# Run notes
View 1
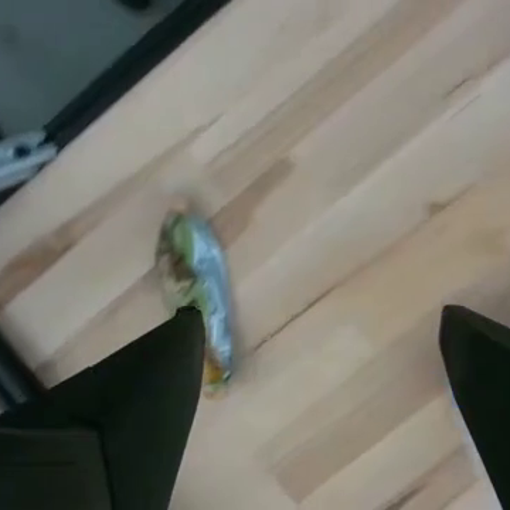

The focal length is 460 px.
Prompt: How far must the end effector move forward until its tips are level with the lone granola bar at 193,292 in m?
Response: 0.154 meters

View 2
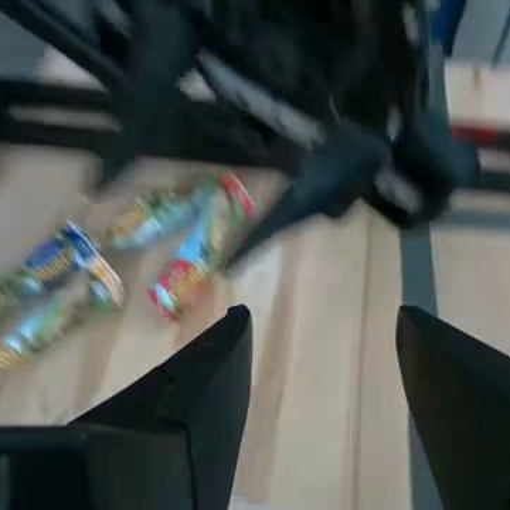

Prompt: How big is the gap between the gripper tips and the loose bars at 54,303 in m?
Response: 0.291 meters

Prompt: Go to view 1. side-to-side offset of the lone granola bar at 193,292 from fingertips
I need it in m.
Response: 0.069 meters to the left

